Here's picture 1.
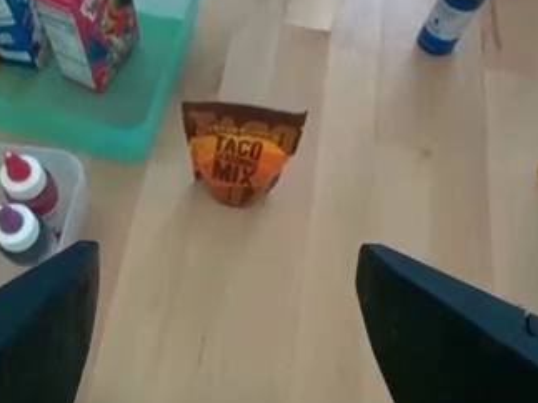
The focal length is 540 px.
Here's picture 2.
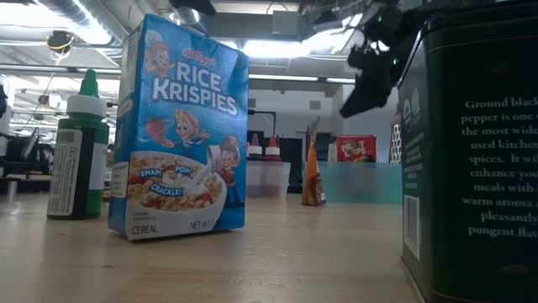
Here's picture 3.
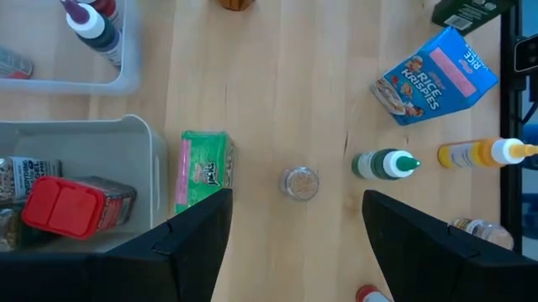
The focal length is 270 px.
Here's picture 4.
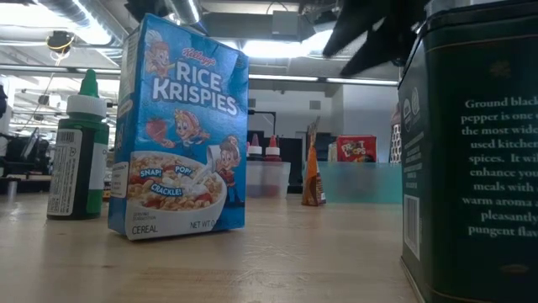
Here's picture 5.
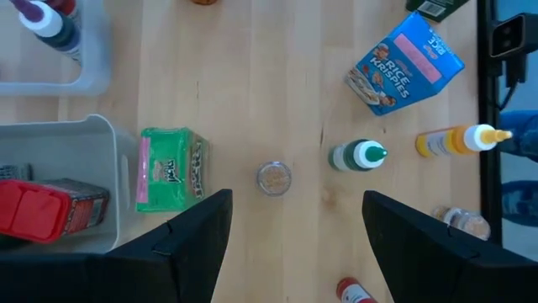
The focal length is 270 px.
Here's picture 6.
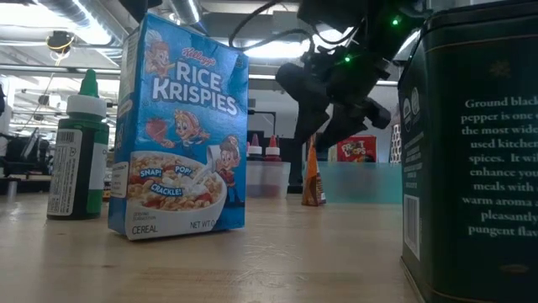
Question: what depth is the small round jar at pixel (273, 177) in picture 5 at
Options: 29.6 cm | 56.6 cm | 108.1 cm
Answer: 29.6 cm

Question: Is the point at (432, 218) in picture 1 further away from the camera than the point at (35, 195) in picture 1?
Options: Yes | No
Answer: Yes

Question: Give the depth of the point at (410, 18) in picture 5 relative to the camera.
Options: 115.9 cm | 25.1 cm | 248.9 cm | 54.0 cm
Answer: 25.1 cm

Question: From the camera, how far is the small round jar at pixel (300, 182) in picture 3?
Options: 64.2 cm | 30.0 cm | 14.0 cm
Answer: 30.0 cm

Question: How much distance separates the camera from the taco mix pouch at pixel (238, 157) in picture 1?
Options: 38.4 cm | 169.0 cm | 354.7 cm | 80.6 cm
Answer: 38.4 cm

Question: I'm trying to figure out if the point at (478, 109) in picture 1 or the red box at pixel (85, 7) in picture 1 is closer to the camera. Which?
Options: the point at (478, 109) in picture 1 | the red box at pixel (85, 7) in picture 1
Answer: the red box at pixel (85, 7) in picture 1

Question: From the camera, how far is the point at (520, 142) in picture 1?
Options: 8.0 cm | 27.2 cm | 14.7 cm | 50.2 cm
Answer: 50.2 cm

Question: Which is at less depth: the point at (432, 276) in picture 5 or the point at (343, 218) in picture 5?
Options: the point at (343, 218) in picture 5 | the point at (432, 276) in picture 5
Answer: the point at (432, 276) in picture 5

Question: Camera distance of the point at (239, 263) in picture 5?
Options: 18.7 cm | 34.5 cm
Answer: 34.5 cm

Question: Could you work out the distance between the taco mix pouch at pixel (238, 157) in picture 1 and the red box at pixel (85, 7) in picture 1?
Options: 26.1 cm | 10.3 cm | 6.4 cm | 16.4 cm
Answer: 16.4 cm

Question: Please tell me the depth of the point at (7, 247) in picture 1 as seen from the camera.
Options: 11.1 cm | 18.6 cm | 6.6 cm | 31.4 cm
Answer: 31.4 cm

